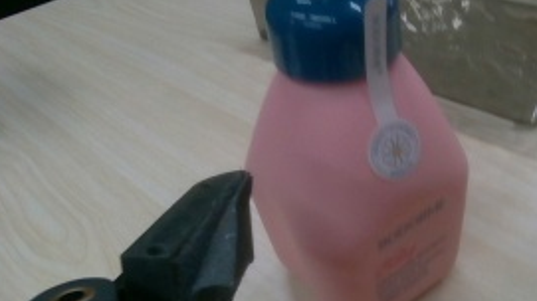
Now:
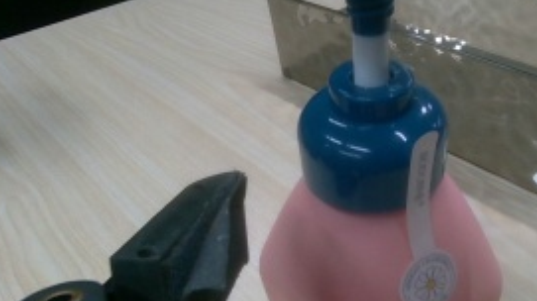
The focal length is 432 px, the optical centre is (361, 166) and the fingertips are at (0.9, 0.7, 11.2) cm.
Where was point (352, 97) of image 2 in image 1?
out of view
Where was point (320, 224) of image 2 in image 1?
[294, 105]
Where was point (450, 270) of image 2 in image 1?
[414, 139]
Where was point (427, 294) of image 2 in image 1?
[393, 160]
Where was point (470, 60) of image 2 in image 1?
out of view
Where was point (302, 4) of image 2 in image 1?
out of view
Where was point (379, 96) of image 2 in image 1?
out of view
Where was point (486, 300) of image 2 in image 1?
[453, 179]
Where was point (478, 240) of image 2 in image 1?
[439, 120]
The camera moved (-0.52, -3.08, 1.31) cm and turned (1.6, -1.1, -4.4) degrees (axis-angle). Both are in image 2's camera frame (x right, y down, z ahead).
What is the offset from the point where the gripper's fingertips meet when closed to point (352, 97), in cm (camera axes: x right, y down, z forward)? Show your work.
In image 1: out of view, so can't triangulate
Depth by eye ≈ 9.5 cm
Right of the camera = (x - centre x) · depth / focal length = (352 - 361) · 9.5 / 432 = -0.2 cm
Down from the camera = (y - centre y) · depth / focal length = (97 - 166) · 9.5 / 432 = -1.5 cm
From the fingertips = (right, down, depth) - fingertips = (-0.2, -1.5, 9.5) - (0.9, 0.7, 11.2) = (-1.1, -2.2, -1.7) cm
Between the fingers? no
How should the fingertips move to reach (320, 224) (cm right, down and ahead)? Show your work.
In image 1: (294, 105)
Lens distortion: small
Without the rotation = (294, 105) rotated by (-1.6, 1.1, 4.4) degrees = (307, 113)
Disparity in y = 113 - 224 = -111 px
Pixels from centre = 113 - 166 = -53 px
Depth = (focal length · move down - pixels from centre · move ahead) / disparity = (432 · (-3.08) - (-53) · 1.31) / (-111) = (-1330.56 - (-69.43)) / (-111) = -1261.13 / (-111) = 11.4 cm
Right of the camera = (x - centre x) · depth / focal length = (320 - 361) · 11.4 / 432 = -1.1 cm
Down from the camera = (y - centre y) · depth / focal length = (224 - 166) · 11.4 / 432 = 1.5 cm
From the fingertips = (right, down, depth) - fingertips = (-1.1, 1.5, 11.4) - (0.9, 0.7, 11.2) = (-2.0, 0.8, 0.2) cm
Between the fingers? yes
